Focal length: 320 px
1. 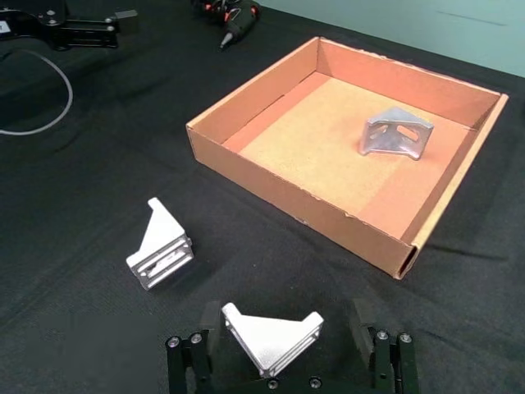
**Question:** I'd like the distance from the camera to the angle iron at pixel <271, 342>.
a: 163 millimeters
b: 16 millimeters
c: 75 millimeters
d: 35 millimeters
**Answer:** a

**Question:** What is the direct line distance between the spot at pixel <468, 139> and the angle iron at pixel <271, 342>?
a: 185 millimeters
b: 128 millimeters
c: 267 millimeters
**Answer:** c

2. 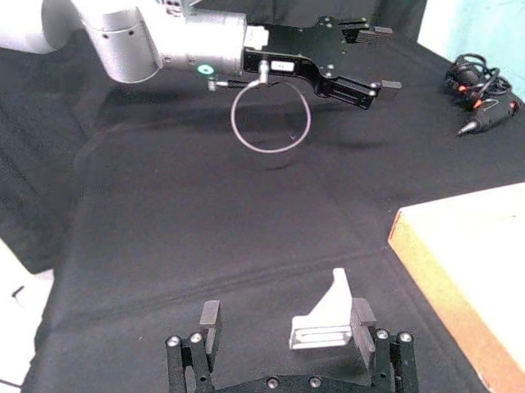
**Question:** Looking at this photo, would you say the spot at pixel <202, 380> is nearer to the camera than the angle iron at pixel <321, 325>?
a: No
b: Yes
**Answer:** b

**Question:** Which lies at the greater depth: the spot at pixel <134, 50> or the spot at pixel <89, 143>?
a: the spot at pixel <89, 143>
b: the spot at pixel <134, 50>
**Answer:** a

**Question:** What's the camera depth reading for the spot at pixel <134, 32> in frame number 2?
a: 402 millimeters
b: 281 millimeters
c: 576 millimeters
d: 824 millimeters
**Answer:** b

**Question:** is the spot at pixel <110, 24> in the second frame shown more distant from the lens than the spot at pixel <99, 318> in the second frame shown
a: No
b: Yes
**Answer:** b

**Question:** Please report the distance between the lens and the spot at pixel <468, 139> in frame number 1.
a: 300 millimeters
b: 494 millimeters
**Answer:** a

